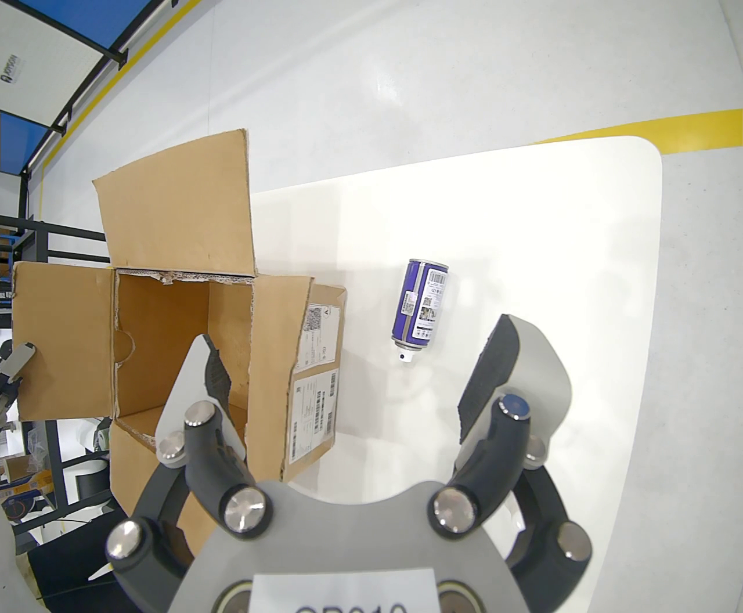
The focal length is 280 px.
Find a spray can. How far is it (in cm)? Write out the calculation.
Pixel: (421, 308)
Edges: (405, 361), (429, 262)
Size in pixels = sqrt((429 - 405)^2 + (361 - 262)^2) = 102 px
Actual size: about 11.8 cm
Distance from the camera = focal length * actual size / size in pixels = 280 * 11.8 / 102 = 32.4 cm
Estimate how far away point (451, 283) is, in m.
0.33
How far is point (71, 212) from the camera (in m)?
2.30
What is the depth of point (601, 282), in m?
0.26
